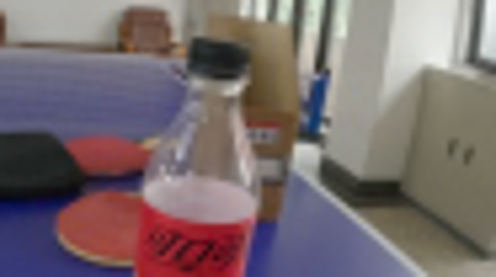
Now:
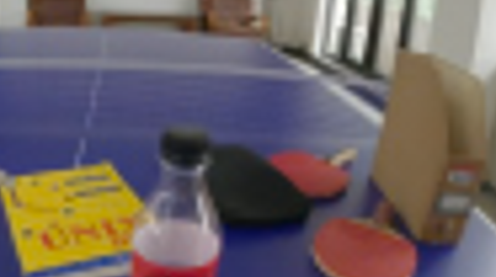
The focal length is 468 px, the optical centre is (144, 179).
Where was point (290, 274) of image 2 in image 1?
[21, 241]
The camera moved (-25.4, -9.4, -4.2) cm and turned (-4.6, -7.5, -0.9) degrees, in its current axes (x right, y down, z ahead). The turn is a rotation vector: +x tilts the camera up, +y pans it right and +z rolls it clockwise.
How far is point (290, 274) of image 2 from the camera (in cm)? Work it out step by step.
In image 1: (21, 241)
Lens distortion: too large to triangulate
Depth ≈ 56.1 cm
